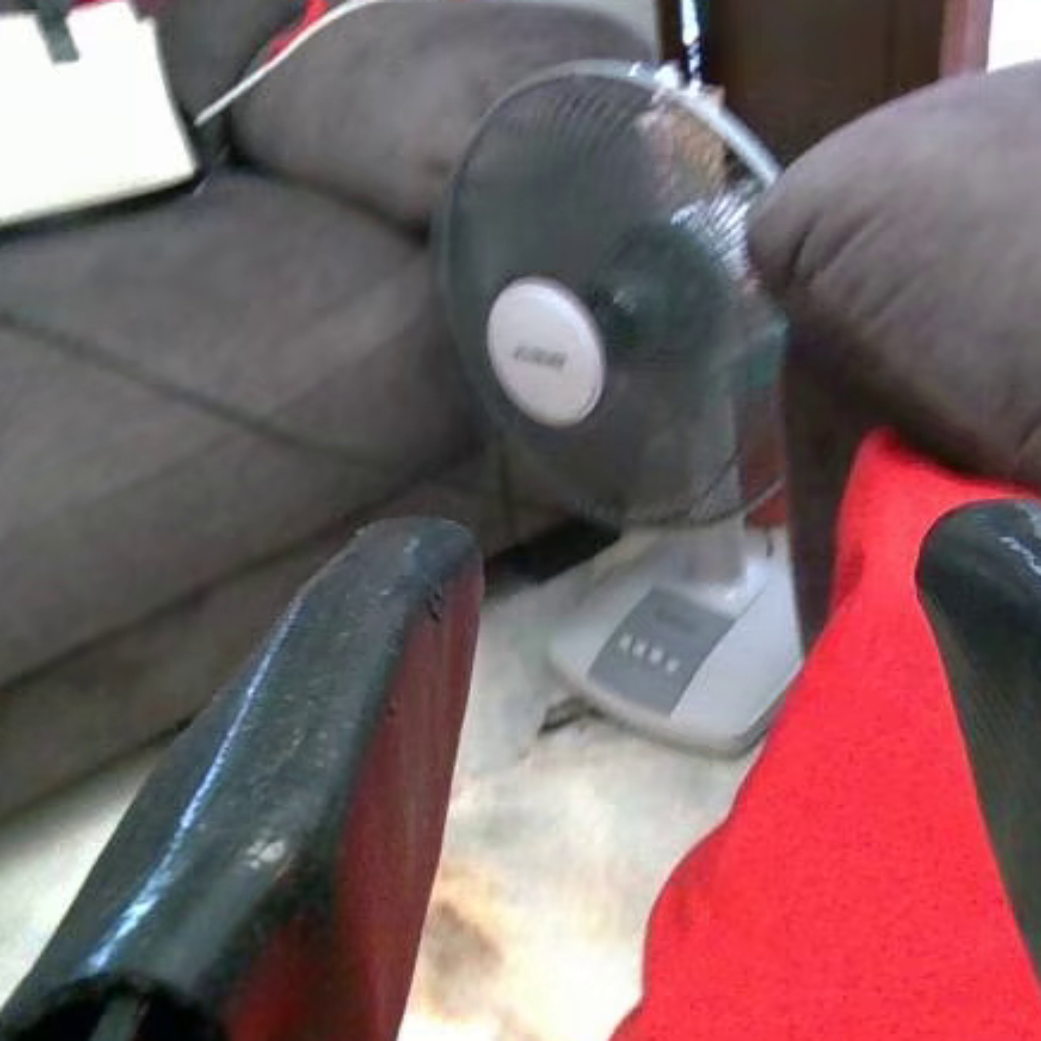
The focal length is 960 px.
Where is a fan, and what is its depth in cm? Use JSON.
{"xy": [619, 330], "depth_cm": 64.7}
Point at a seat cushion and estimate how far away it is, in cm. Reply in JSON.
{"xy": [125, 404], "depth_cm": 70.6}
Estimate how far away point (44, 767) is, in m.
0.80
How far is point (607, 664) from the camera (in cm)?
91.2
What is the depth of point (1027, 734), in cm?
8.1
